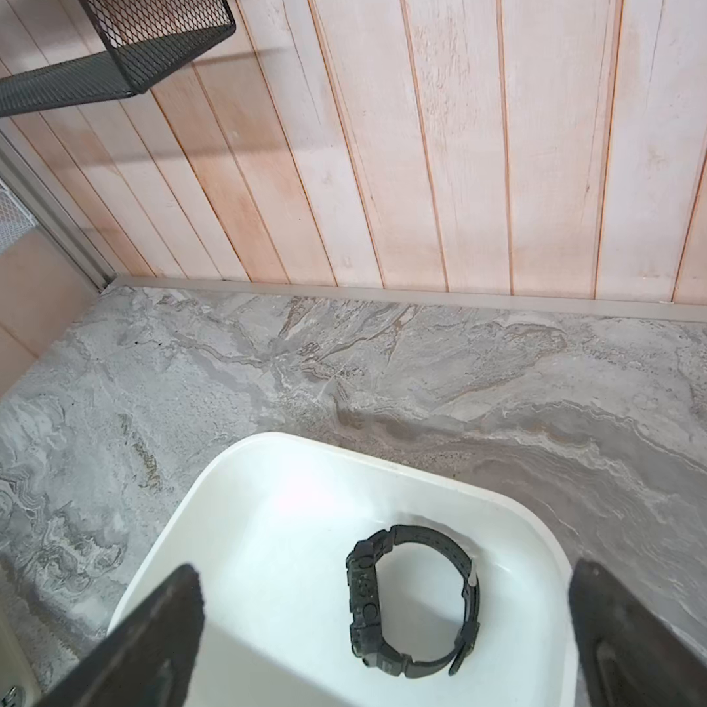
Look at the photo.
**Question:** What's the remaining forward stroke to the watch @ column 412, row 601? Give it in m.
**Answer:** That'd be 0.117 m.

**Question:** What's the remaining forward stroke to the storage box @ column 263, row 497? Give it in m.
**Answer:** That'd be 0.186 m.

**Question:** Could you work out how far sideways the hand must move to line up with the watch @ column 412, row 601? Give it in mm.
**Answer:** It's 11 mm to the right.

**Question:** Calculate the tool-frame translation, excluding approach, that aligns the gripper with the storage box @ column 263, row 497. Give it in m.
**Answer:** It's 0.099 m to the left and 0.161 m down in the gripper's frame.

